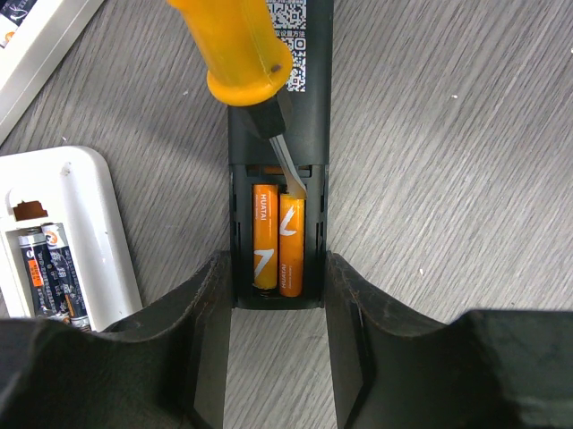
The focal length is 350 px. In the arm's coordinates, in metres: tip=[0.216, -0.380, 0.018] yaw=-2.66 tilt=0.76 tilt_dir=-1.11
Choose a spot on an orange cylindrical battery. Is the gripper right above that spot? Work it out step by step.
Orange cylindrical battery: pixel (265, 194)
Where the gripper would land: (279, 259)
Offset right in the image ≈ -0.006 m
Offset up in the image ≈ 0.028 m
Image right, in the arm's axes = (cos(yaw), sin(yaw)) = (cos(-2.66), sin(-2.66)) = (-0.886, -0.463)
Image up, in the arm's axes = (-sin(yaw), cos(yaw)) = (0.463, -0.886)
Move = offset right × image right + offset up × image up = -0.006 × (-0.886, -0.463) + 0.028 × (0.463, -0.886) = (0.018, -0.022) m
Target = tip + move = (0.216, -0.380) + (0.018, -0.022) = (0.234, -0.402) m
Length of the move = √(0.018² + (-0.022)²) = 0.028 m
Lined up (within 0.02 m)? 0.028 ≥ 0.02, so no
